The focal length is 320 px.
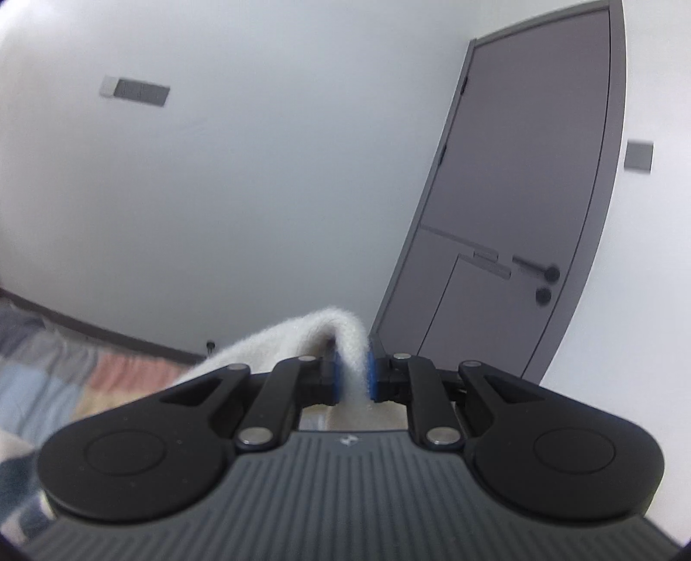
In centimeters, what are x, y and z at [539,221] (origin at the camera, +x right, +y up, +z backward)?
(58.0, 13.4, -85.2)

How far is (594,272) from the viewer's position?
2.122 feet

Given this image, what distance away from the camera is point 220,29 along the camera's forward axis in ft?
3.39

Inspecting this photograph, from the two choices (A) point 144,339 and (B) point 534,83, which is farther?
(A) point 144,339

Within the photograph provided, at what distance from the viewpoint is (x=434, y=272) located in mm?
1314

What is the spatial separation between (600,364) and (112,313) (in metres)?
1.85

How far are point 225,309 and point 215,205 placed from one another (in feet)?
1.56

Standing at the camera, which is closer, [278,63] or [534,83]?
[534,83]

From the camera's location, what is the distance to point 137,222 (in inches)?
45.64

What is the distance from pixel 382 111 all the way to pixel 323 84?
0.30 meters

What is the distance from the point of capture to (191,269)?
1.29 m

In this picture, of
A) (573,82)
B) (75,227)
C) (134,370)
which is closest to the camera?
(134,370)

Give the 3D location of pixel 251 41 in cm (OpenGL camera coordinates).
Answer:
(-42.5, 96.9, -109.4)

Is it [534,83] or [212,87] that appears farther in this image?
[212,87]

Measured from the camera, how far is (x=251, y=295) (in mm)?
1411

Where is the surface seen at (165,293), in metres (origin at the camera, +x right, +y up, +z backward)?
(-0.832, -0.129, -1.277)

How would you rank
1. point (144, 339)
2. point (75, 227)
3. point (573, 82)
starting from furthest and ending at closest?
1. point (144, 339)
2. point (75, 227)
3. point (573, 82)

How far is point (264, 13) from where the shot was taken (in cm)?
106.4

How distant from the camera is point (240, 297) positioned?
4.579 ft

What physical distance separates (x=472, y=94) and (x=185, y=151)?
132.0cm

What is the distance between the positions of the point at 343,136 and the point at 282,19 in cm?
64.0

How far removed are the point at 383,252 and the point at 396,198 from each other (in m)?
0.27

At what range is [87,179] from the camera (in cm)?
102.3
